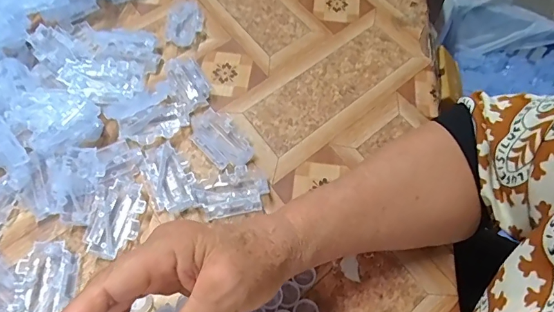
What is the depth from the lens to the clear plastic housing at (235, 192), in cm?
38.3
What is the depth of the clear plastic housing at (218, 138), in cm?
41.2
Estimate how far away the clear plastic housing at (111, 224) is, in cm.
36.7
